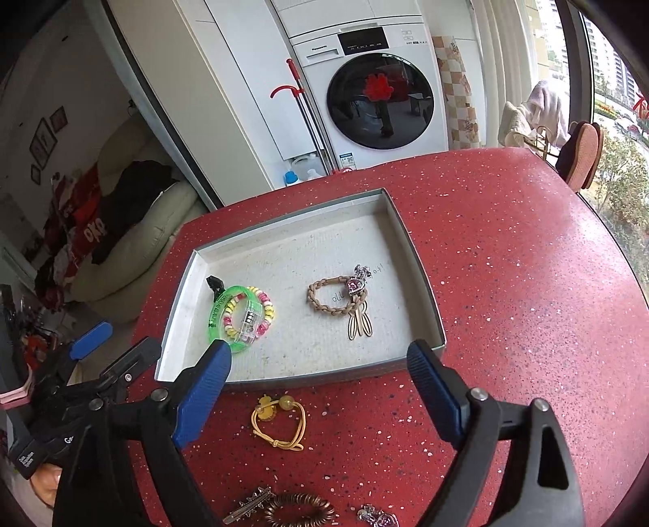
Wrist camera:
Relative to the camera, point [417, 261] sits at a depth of 8.3 inches.
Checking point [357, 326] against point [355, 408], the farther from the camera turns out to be point [357, 326].
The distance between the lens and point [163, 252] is 33.8 inches.
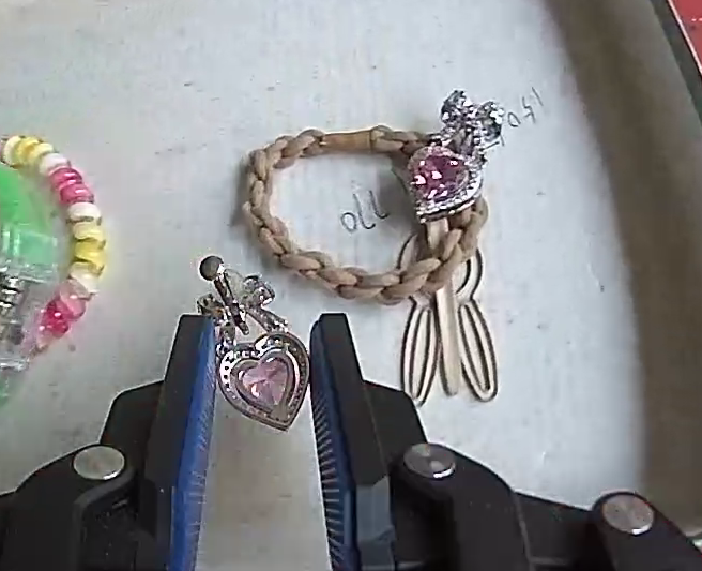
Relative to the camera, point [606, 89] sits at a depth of 6.5 inches.
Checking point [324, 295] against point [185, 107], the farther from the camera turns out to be point [185, 107].
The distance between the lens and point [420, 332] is 6.0 inches.
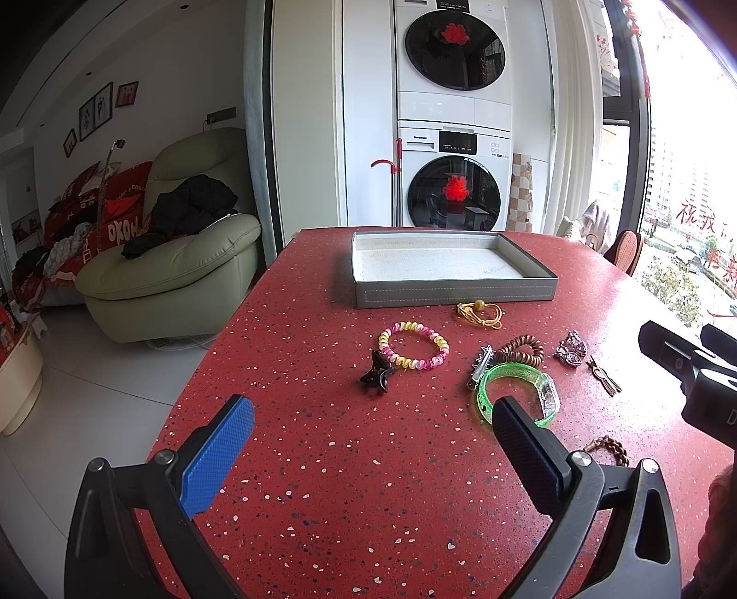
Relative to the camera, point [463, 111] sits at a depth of 42.4 inches.
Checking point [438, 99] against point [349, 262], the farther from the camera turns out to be point [438, 99].
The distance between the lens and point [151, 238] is 38.9 inches.
